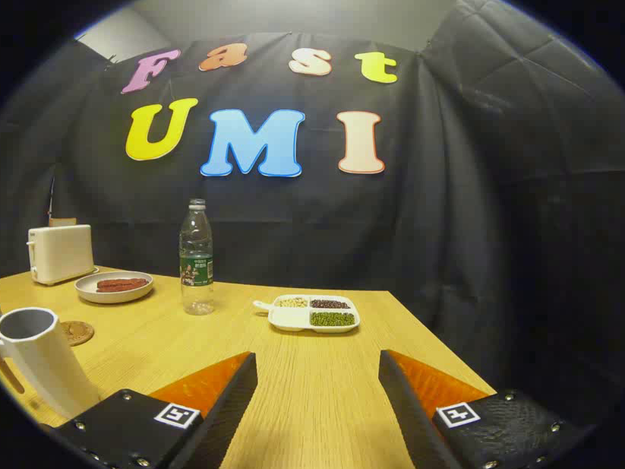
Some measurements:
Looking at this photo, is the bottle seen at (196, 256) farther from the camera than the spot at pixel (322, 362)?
yes

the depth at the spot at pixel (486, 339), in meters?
That's 0.591 meters.

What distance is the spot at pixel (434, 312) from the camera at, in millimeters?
I'd say 715 millimeters.

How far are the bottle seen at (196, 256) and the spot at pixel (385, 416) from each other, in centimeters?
38.0 centimeters or so.

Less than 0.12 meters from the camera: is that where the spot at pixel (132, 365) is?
no

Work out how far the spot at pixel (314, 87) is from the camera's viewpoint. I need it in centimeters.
Its depth is about 80.0 centimeters.

